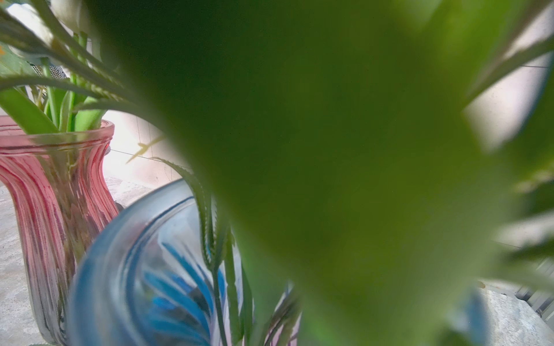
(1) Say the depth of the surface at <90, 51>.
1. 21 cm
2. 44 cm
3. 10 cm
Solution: 3.
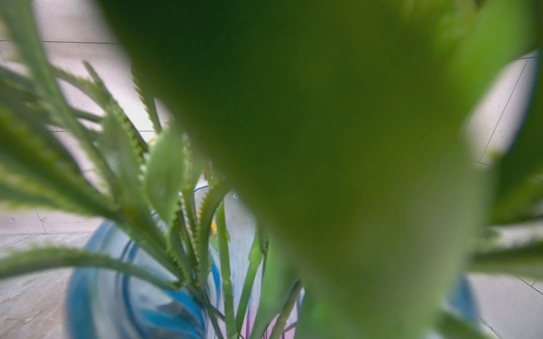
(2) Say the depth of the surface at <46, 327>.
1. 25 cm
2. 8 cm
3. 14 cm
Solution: 1.
